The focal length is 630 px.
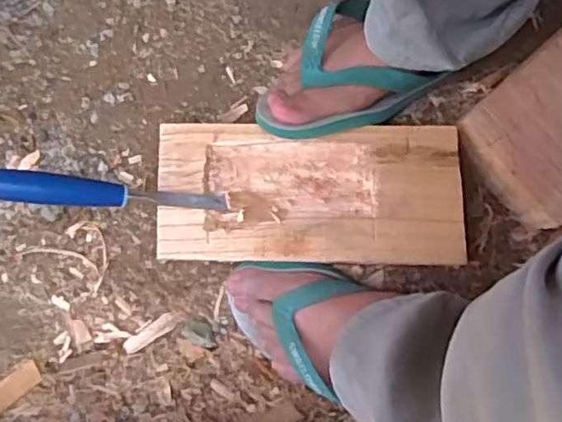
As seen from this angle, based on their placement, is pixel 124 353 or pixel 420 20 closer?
pixel 420 20

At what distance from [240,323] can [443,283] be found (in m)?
0.192

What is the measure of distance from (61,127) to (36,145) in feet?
0.101

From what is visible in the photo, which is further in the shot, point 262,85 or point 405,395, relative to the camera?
point 262,85

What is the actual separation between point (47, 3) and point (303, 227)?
13.64 inches

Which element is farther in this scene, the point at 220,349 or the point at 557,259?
the point at 220,349

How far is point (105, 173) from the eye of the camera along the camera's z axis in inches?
23.53

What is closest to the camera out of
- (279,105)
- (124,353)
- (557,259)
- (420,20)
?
(557,259)

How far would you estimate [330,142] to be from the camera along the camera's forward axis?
1.834 ft

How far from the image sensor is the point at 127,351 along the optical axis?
57.7 cm

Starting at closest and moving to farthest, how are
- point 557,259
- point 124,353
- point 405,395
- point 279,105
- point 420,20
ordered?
point 557,259, point 405,395, point 420,20, point 279,105, point 124,353

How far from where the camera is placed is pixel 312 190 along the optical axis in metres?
0.561

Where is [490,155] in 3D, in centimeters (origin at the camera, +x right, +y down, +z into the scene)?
(17.8, -4.8, 55.7)

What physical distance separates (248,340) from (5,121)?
0.319 m

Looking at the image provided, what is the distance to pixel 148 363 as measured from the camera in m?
0.583

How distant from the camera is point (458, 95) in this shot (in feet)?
1.975

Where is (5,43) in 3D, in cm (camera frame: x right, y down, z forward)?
(-27.7, -16.9, 61.1)

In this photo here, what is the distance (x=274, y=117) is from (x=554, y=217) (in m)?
0.250

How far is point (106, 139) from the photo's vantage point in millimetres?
602

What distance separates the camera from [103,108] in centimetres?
60.3

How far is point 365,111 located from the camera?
0.548 m

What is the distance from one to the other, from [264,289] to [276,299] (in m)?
0.013

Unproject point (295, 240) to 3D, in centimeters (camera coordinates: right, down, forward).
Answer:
(1.2, 2.6, 54.5)
